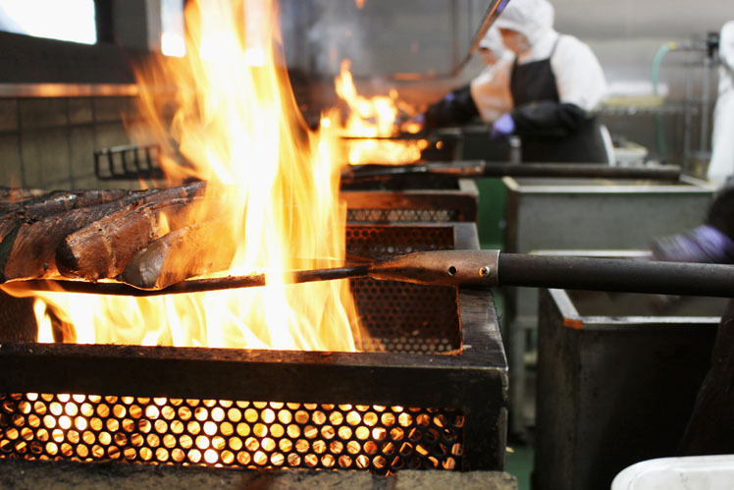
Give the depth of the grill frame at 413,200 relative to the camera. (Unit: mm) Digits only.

1909

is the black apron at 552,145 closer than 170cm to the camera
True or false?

false

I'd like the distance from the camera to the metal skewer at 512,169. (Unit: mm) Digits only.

2190

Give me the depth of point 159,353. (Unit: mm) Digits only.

1243

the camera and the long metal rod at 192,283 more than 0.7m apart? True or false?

true

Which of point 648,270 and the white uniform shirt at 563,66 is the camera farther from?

white uniform shirt at 563,66

